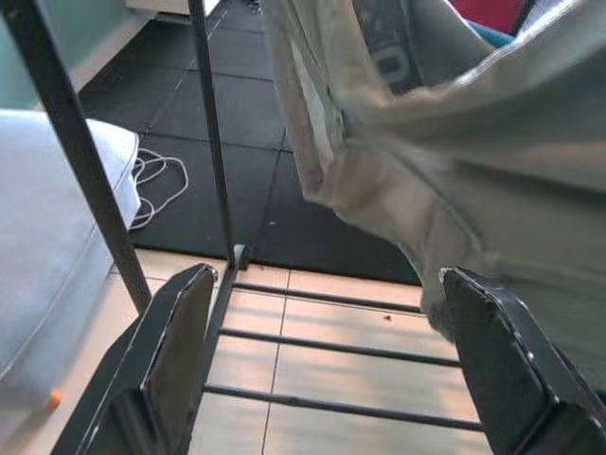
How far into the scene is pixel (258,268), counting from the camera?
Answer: roughly 925 mm
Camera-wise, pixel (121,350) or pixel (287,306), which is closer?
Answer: pixel (121,350)
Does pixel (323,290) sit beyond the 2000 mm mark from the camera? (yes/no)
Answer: no
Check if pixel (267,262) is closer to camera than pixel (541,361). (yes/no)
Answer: no
